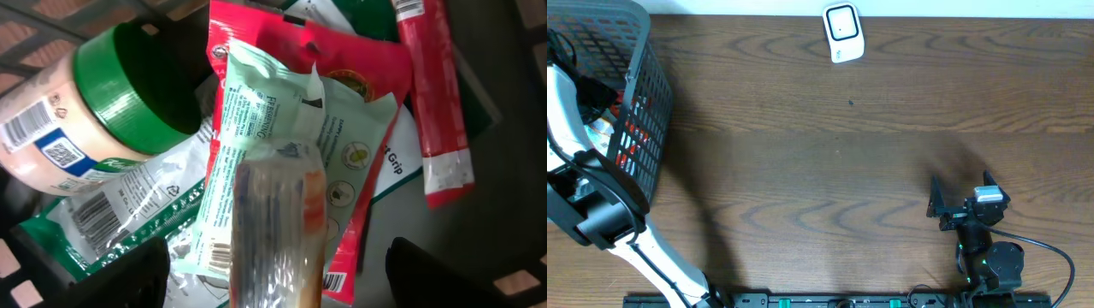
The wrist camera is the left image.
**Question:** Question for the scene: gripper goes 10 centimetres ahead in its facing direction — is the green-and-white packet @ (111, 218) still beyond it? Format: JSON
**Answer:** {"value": false}

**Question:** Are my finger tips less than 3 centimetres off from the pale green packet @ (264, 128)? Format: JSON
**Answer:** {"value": false}

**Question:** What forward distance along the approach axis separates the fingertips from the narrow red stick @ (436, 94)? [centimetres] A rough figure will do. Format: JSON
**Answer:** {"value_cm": 9}

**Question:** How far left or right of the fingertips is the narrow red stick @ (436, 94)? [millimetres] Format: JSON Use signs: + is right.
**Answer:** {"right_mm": 94}

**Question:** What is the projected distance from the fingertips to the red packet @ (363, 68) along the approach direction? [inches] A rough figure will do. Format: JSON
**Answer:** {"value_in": 3}

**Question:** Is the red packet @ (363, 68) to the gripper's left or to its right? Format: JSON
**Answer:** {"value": "right"}

